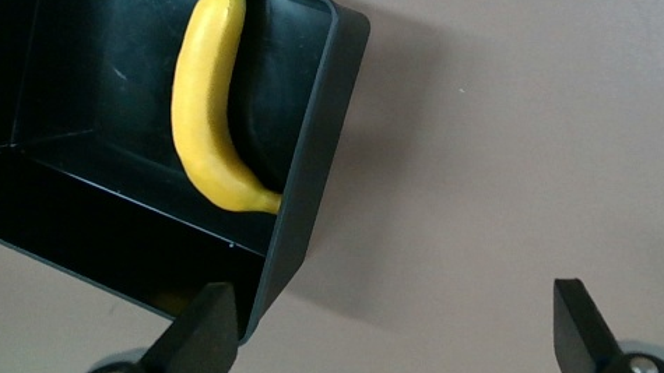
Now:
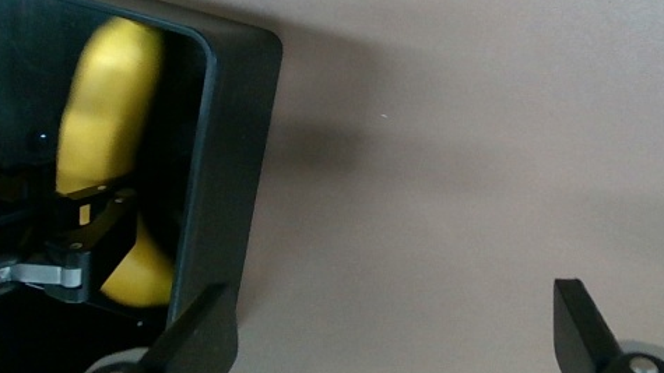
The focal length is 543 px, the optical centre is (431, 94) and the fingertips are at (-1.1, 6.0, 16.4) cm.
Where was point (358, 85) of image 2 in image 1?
[431, 65]
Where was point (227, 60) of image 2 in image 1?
[344, 26]
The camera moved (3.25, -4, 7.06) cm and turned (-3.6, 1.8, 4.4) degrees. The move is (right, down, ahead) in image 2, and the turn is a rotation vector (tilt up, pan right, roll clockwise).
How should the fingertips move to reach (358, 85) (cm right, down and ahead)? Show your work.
Match in image 1: (431, 65)
Lens distortion: small
Corrected for the turn = (431, 65) rotated by (3.6, -1.8, -4.4) degrees = (410, 31)
Parallax in y = 31 - 85 = -54 px
Pixels from centre = 31 - 94 = -63 px
Depth = (focal length * move down - pixels from centre * move ahead) / parallax = (543 * (-4) - (-63) * 7.06) / (-54) = (-2172 - (-444.78)) / (-54) = -1727.22 / (-54) = 32.0 cm
Right of the camera = (x - centre x) * depth / focal length = (358 - 431) * 32.0 / 543 = -4.3 cm
Down from the camera = (y - centre y) * depth / focal length = (85 - 94) * 32.0 / 543 = -0.5 cm
From the fingertips = (right, down, depth) - fingertips = (-4.3, -0.5, 32.0) - (-1.1, 6.0, 16.4) = (-3.2, -6.5, 15.6) cm
Between the fingers? no
